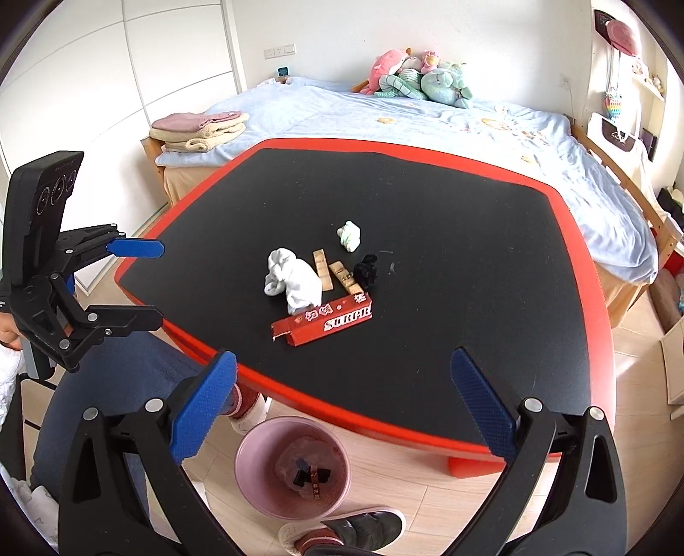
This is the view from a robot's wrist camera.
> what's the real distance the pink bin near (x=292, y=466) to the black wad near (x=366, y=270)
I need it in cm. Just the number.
53.8
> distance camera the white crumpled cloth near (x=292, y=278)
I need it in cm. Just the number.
24.6
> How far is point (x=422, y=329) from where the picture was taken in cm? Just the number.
23.3
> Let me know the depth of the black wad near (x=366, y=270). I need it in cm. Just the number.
25.7
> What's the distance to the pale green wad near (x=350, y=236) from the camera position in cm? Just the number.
30.0
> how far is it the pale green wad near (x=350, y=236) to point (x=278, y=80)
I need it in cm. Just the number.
181.8
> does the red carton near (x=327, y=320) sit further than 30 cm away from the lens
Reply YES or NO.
NO
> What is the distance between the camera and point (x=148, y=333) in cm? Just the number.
28.2
